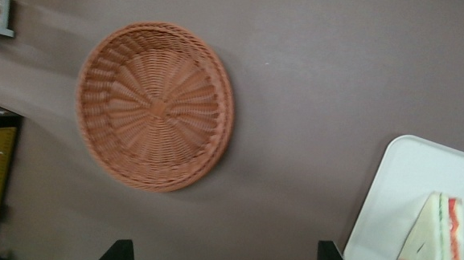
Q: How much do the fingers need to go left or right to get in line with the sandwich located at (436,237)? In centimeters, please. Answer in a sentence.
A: The left/right gap between the gripper fingers and the sandwich located at (436,237) measures 30.0 cm right.
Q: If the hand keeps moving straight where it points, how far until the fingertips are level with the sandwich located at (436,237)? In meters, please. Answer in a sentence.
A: Looking down the gripper's axis, the fingertips are behind the sandwich located at (436,237) by 0.296 m.
